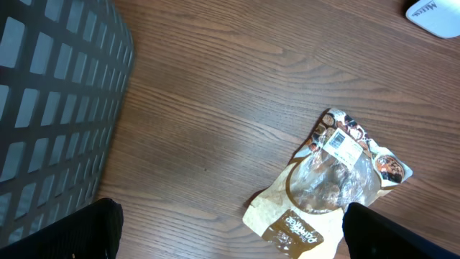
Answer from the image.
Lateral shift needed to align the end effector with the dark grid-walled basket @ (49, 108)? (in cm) Left 14.0 cm.
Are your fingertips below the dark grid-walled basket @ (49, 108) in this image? Yes.
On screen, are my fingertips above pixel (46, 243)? Yes.
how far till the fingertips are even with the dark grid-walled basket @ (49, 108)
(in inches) 3.9 in.
